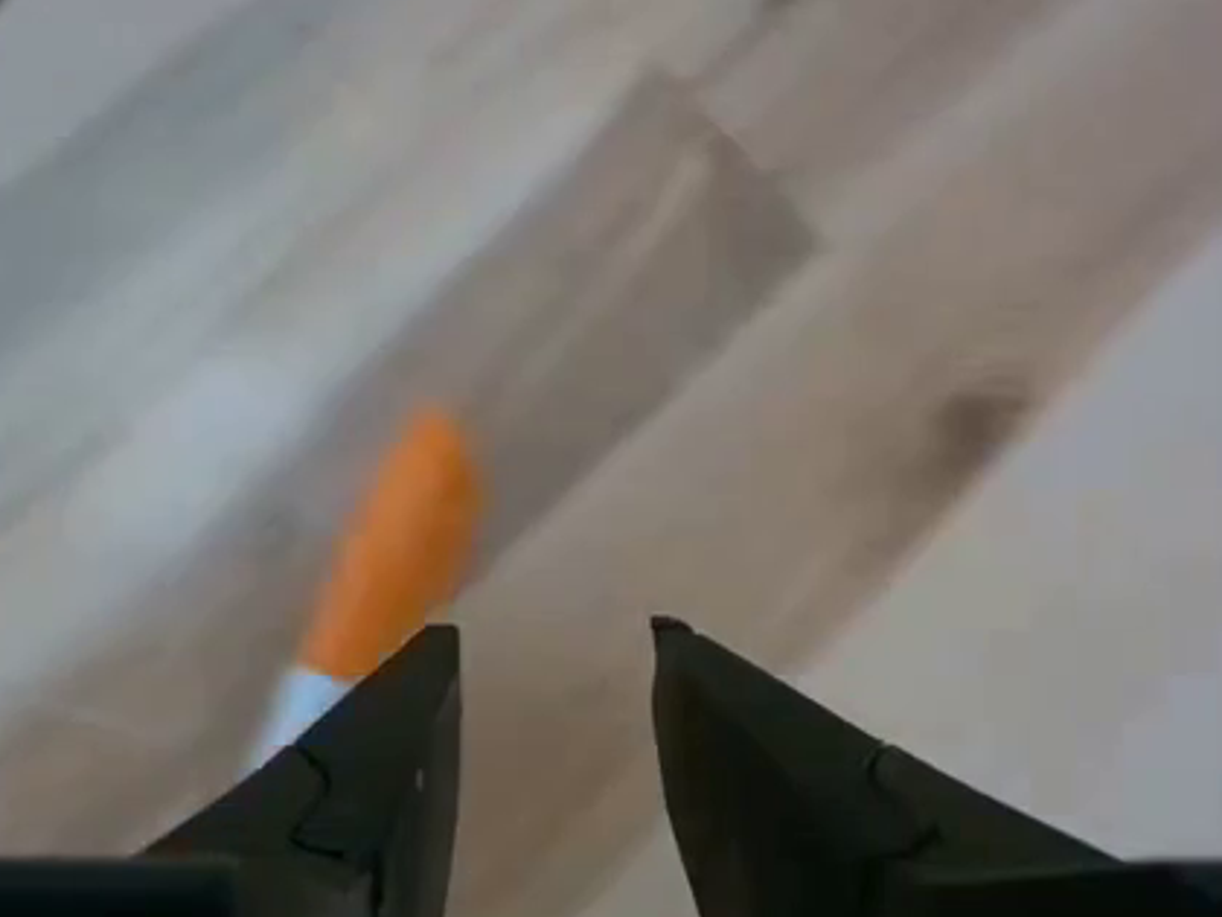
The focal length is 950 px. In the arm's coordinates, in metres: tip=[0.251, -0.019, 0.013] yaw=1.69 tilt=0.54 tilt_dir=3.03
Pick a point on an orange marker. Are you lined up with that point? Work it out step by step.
Orange marker: pixel (391, 551)
Spot straight below the gripper: (522, 675)
Gap right in the picture: about -0.019 m
Gap up in the picture: about 0.017 m
Picture right, in the arm's axes = (cos(yaw), sin(yaw)) = (cos(1.69), sin(1.69)) = (-0.119, 0.993)
Picture up, in the arm's axes = (-sin(yaw), cos(yaw)) = (-0.993, -0.119)
Move = gap right * picture right + gap up * picture up = -0.019 * (-0.119, 0.993) + 0.017 * (-0.993, -0.119) = (-0.015, -0.021) m
Target = tip + move = (0.251, -0.019) + (-0.015, -0.021) = (0.236, -0.040) m
Length of the move = sqrt((-0.015)^2 + (-0.021)^2) = 0.026 m
Lined up (within 0.02 m)? 0.026 >= 0.02, so no
